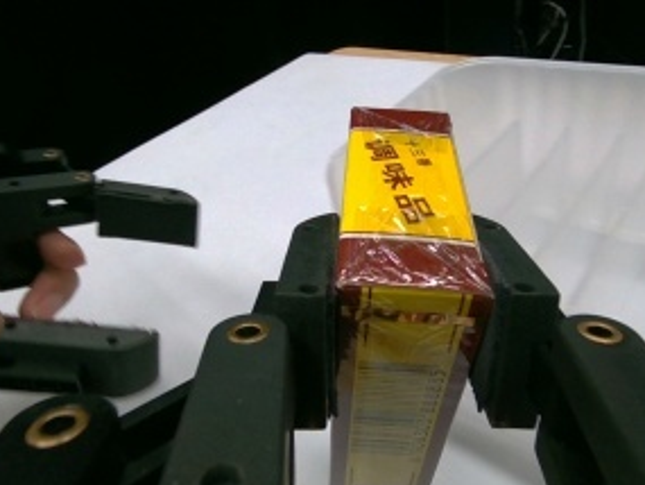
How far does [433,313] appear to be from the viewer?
3.03 inches

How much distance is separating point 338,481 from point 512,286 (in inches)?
2.88

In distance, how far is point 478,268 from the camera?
0.08 metres

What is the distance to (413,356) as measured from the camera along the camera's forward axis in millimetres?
83

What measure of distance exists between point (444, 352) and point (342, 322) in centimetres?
1.8

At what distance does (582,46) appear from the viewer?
67.76 inches

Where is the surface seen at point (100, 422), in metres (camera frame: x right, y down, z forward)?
(-0.026, 0.022, 0.061)

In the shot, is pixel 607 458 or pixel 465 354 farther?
pixel 465 354

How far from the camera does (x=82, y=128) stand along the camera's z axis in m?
1.04

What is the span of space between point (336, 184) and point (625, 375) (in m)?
0.17

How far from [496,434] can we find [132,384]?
5.62 inches

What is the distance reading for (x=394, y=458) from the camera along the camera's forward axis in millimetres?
106

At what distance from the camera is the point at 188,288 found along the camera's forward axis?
317 mm

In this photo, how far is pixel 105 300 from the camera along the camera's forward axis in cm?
32.9

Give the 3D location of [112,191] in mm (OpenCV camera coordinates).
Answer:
(-82, -20, 198)

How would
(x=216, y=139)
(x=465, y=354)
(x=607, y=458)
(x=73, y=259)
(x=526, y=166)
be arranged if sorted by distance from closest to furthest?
(x=607, y=458) < (x=465, y=354) < (x=73, y=259) < (x=526, y=166) < (x=216, y=139)

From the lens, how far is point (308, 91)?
0.54 meters

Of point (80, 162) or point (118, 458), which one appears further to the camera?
point (80, 162)

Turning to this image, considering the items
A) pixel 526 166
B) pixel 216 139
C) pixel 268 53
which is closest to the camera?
pixel 526 166

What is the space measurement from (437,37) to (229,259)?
57.01 inches

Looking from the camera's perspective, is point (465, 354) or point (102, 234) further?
point (102, 234)

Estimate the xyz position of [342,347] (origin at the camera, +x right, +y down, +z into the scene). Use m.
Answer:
(0.004, 0.018, 0.084)

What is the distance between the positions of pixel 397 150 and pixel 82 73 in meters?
1.08
